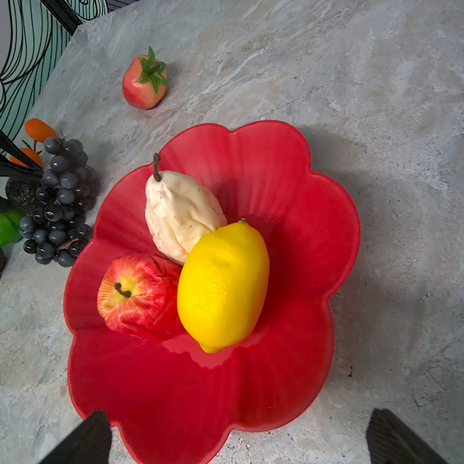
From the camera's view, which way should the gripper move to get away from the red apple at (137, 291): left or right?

Right

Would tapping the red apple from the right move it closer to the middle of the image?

No

